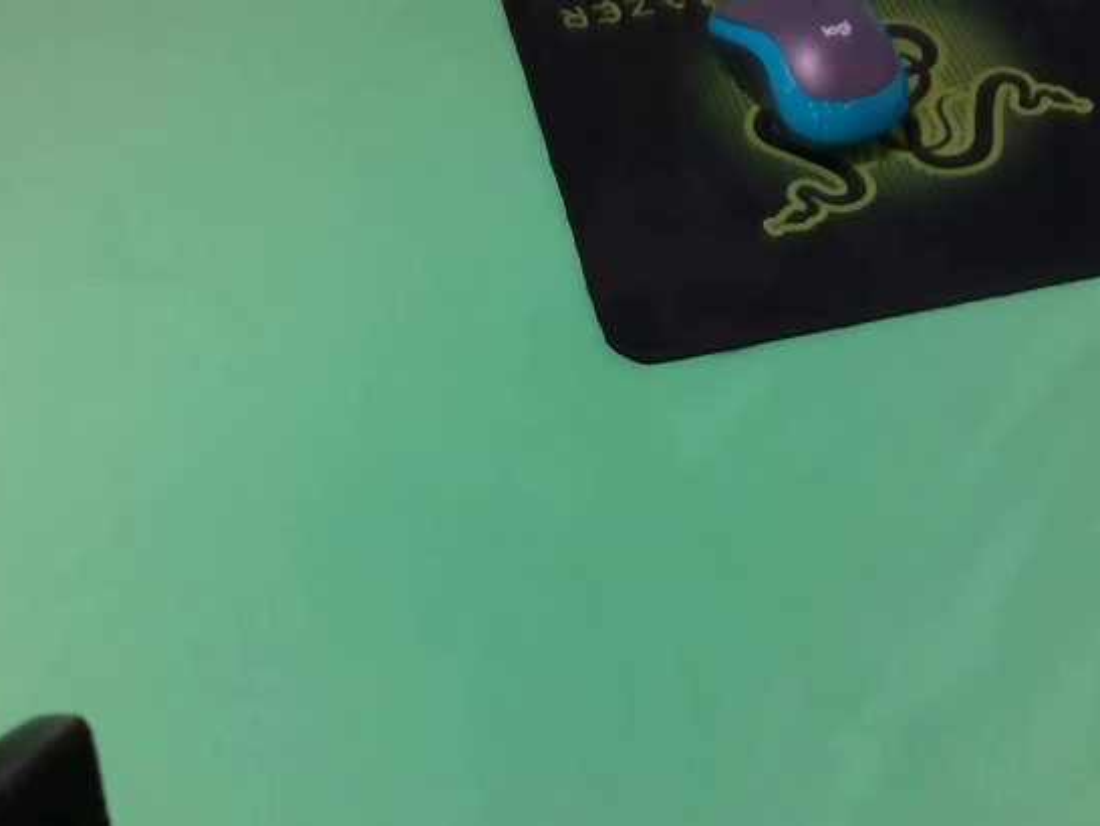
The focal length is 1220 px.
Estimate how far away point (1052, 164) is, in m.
0.499
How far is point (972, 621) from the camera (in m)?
0.390
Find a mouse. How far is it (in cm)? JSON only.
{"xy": [816, 61], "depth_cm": 47.9}
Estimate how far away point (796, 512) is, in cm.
41.3
